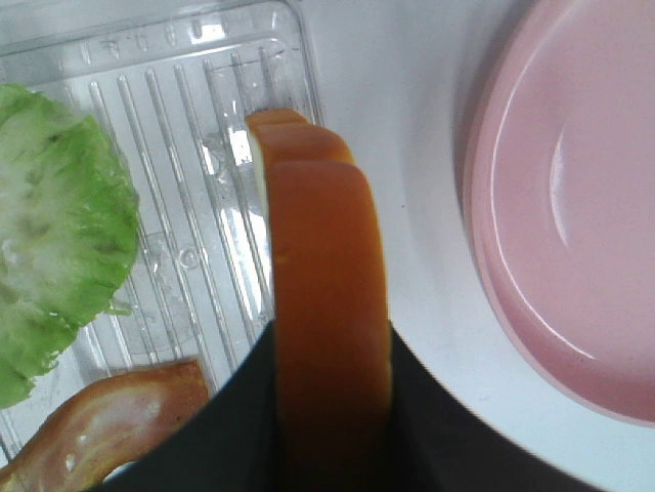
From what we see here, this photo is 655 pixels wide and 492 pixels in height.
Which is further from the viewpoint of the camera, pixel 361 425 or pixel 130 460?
pixel 130 460

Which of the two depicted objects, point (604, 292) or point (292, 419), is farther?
point (604, 292)

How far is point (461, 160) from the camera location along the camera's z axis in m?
0.212

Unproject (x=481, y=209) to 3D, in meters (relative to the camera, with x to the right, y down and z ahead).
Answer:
(0.060, -0.005, 0.195)

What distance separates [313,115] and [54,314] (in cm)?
12.8

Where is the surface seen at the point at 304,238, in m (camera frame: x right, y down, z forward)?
(-0.003, 0.002, 0.080)

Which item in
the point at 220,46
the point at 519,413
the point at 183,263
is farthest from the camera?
the point at 519,413

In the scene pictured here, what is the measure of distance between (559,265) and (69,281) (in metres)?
0.202

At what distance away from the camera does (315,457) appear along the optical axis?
0.251 feet

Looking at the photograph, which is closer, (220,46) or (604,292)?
(220,46)

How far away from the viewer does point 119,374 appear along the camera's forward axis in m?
0.224

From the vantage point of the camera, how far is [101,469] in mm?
221

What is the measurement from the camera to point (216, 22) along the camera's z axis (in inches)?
7.54

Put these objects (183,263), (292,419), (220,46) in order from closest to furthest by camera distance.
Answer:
(292,419)
(220,46)
(183,263)

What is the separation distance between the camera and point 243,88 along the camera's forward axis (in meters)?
0.198

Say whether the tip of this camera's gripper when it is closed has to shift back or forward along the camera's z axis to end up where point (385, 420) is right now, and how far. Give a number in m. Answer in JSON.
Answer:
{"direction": "back", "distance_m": 0.042}

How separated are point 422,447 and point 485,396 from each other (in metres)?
0.188

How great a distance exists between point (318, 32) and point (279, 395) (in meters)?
0.154

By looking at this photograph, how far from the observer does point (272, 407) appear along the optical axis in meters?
0.081

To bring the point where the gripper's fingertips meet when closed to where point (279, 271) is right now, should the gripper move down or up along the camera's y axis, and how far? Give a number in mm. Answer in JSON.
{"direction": "up", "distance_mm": 24}

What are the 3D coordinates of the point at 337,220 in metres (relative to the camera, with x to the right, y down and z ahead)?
(0.002, 0.000, 0.082)

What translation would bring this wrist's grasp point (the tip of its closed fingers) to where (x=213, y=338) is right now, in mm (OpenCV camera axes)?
(-49, 19, 102)

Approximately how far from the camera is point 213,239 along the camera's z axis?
0.212 m

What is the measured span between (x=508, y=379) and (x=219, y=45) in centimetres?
19.3

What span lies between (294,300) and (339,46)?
0.473ft

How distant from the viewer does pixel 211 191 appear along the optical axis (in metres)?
0.207

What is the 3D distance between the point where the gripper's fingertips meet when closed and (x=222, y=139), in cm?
11.2
